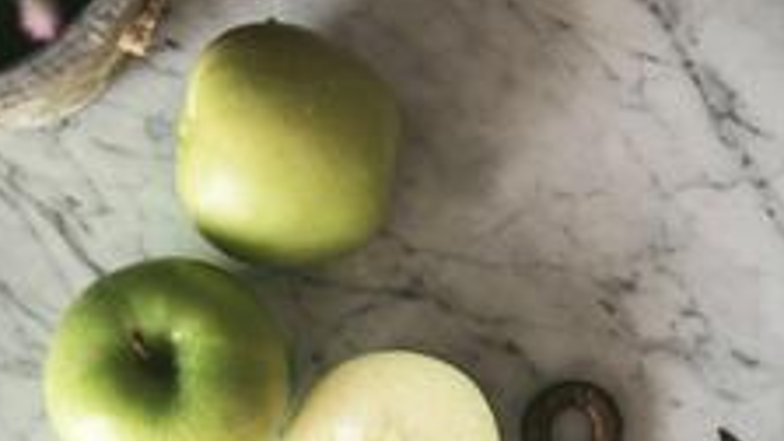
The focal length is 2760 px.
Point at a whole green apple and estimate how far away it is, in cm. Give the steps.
Location: (166, 376)
Edges: (47, 404), (285, 351)
Span in pixels = √((285 − 47)² + (404 − 351)²) = 244 px
Real span ≈ 7.8 cm
Depth = focal length × real span ÷ span in pixels = 2760 × 7.8 ÷ 244 = 88.2 cm
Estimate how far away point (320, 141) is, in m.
0.872
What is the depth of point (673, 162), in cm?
94.6
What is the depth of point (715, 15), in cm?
94.5
